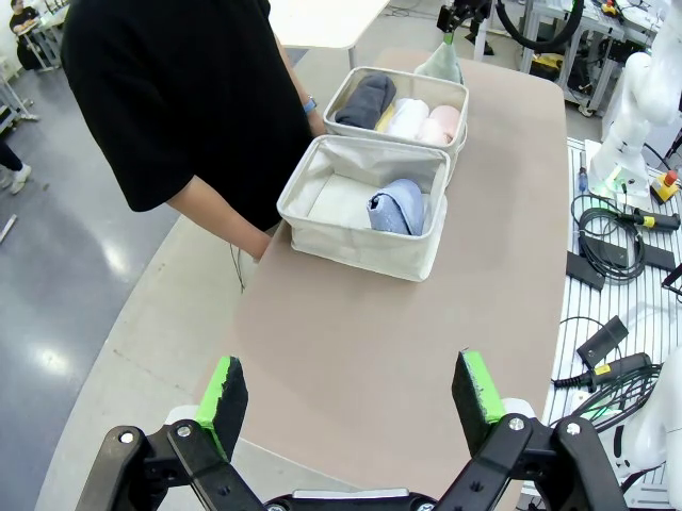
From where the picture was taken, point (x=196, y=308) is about 1.71 metres away.
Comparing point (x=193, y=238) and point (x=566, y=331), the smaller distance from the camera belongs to point (x=566, y=331).
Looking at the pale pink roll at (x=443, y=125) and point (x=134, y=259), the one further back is point (x=134, y=259).
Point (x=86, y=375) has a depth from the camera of 1.58 metres.
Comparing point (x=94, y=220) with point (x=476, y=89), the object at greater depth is point (x=94, y=220).
